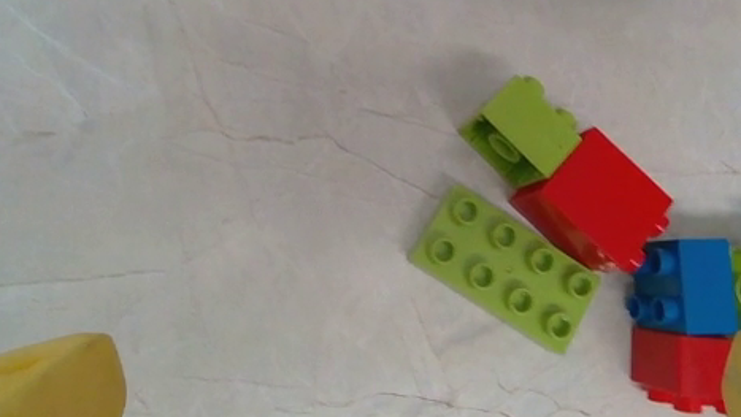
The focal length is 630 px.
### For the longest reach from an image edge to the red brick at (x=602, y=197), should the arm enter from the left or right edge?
left

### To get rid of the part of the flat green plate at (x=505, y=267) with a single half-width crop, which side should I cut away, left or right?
right

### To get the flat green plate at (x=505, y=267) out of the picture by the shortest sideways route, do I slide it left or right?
right

